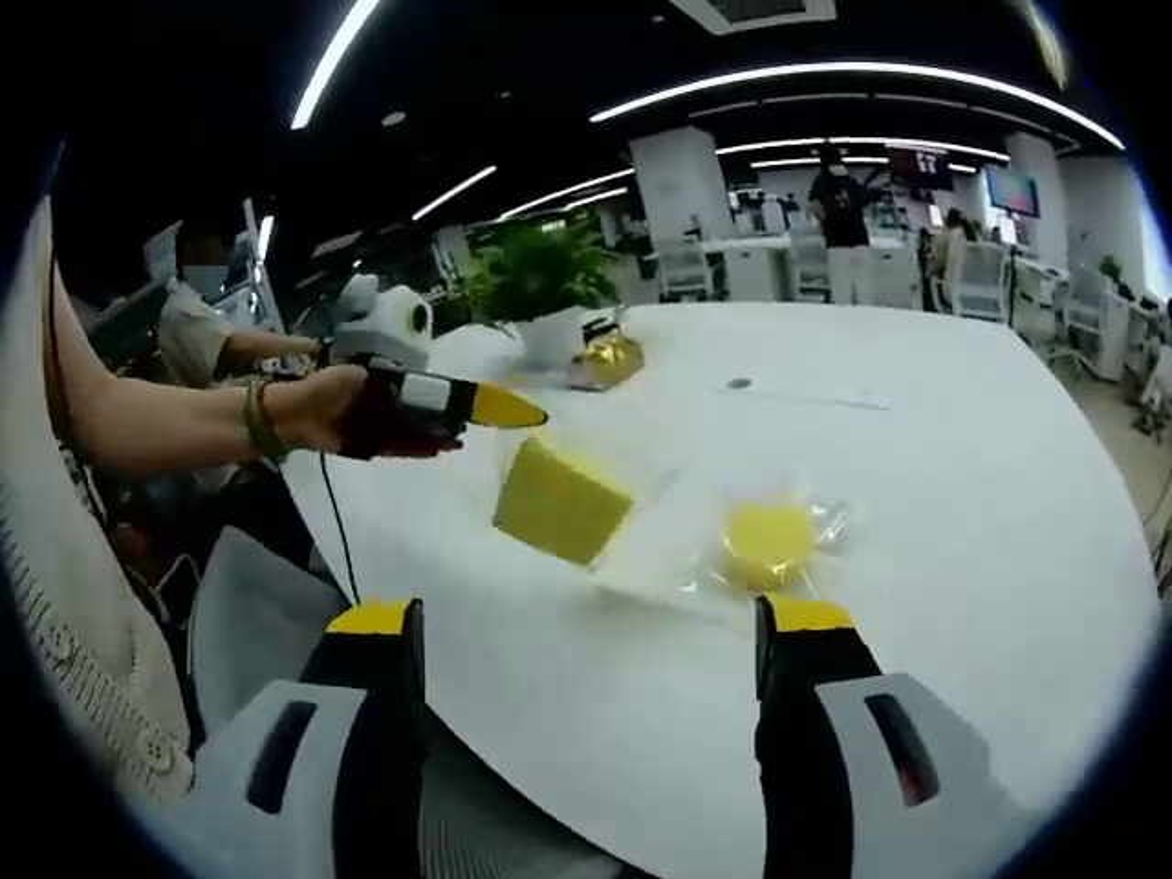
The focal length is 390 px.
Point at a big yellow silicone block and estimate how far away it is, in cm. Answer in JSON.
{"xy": [559, 504], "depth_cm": 25.8}
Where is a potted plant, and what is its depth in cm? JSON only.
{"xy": [539, 275], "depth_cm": 76.3}
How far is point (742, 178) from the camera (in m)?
4.316
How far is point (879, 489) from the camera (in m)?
0.315
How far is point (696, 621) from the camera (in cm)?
26.8
